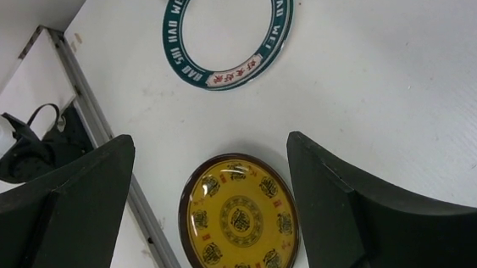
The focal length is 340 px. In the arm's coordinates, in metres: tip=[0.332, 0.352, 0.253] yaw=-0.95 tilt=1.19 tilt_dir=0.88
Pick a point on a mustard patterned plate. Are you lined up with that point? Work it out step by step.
Mustard patterned plate: at (238, 219)
Spot straight below the gripper: (334, 160)
Offset right in the image ~ -0.110 m
Offset up in the image ~ -0.061 m
Image right, in the arm's axes = (cos(yaw), sin(yaw)) = (cos(-0.95), sin(-0.95)) = (0.582, -0.813)
Image up, in the arm's axes = (-sin(yaw), cos(yaw)) = (0.813, 0.582)
Move = offset right * image right + offset up * image up = -0.110 * (0.582, -0.813) + (-0.061) * (0.813, 0.582) = (-0.114, 0.054) m
Target = tip + move = (0.332, 0.352) + (-0.114, 0.054) = (0.218, 0.406) m
Length of the move = sqrt((-0.114)**2 + 0.054**2) = 0.126 m
Lined up (within 0.02 m)? 0.126 >= 0.02, so no
